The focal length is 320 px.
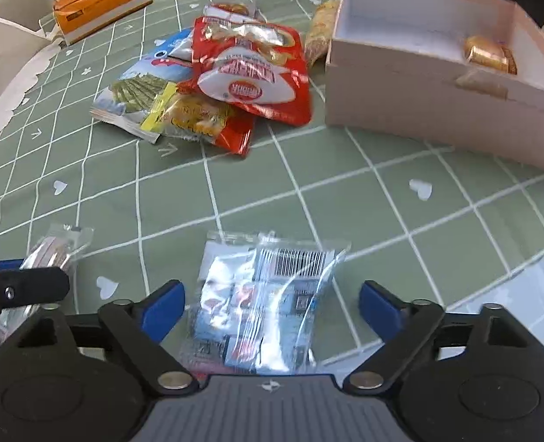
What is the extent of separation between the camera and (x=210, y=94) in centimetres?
21.3

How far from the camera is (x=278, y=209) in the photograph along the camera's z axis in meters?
0.192

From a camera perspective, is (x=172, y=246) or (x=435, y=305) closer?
(x=435, y=305)

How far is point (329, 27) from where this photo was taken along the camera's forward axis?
0.256 m

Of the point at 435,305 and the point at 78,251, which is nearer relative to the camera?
the point at 435,305

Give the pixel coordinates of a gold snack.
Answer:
(485, 55)

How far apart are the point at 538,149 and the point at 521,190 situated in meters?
0.036

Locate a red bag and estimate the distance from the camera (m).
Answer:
(254, 75), 0.223 m

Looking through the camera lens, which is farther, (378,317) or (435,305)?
(378,317)

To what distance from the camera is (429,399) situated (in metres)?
0.047

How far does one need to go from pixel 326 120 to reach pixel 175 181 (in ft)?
0.374

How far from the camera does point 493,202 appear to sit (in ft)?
0.580

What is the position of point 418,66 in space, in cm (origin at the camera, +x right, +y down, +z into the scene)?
(8.7, -9.0, 16.3)

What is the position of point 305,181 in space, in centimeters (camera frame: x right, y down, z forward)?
(2.1, -2.4, 20.0)

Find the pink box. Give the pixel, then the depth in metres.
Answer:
(441, 96), 0.174 metres

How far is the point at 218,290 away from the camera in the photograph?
0.500ft

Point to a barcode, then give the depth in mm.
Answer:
(299, 263), 154 mm

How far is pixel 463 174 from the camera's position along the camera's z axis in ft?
0.622

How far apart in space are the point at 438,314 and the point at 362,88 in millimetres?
155

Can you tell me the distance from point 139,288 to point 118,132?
146 millimetres

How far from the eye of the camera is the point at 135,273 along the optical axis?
17.9cm
